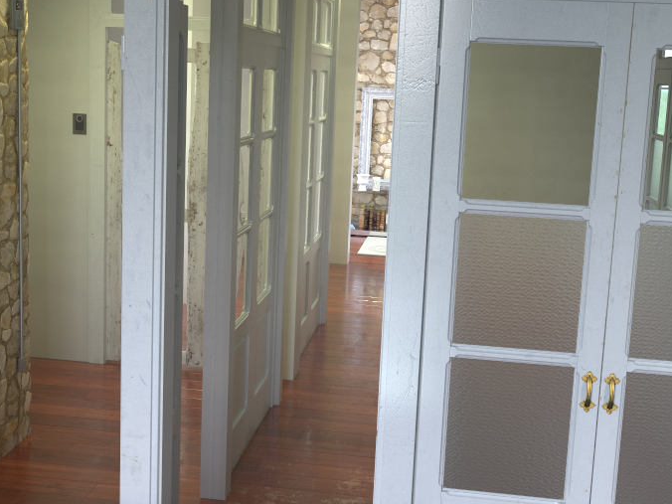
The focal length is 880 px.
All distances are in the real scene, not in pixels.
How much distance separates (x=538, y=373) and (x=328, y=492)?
192cm

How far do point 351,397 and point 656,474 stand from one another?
2.99m

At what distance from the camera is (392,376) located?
2623 mm

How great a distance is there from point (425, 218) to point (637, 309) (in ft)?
2.15

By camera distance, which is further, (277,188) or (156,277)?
(277,188)

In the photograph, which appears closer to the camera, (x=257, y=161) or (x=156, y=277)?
(x=156, y=277)

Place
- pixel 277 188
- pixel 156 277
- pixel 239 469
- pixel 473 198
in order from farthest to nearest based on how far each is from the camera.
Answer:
1. pixel 277 188
2. pixel 239 469
3. pixel 156 277
4. pixel 473 198

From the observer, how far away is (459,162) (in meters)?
2.49

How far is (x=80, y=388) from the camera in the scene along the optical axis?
541 cm

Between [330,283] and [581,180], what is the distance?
19.4 feet

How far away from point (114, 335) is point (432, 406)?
366cm

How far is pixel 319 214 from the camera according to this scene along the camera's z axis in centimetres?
670

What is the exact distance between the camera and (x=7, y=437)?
4.48 m

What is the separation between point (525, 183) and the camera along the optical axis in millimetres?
2486

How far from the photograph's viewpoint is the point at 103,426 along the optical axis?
486 centimetres

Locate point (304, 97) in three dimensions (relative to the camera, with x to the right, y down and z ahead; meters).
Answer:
(-0.19, -0.95, 5.38)

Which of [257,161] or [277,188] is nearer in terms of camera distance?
[257,161]

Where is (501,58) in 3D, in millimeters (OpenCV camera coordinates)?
(462, -541, 2427)

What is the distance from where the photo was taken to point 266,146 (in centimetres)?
541

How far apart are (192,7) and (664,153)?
5220mm

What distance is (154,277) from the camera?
8.81 feet

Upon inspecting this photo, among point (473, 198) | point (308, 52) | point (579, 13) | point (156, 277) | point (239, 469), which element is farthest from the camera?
point (308, 52)

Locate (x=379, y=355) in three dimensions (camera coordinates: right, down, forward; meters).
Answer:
(0.31, 0.73, 6.27)
